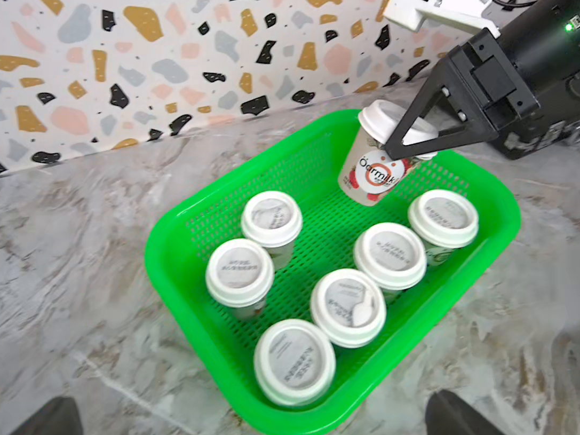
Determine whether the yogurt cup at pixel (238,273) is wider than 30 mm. yep
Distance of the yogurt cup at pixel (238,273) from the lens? roughly 380 mm
